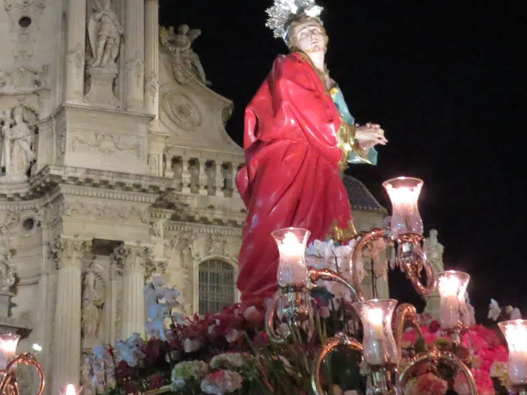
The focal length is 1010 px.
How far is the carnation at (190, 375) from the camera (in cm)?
541.0
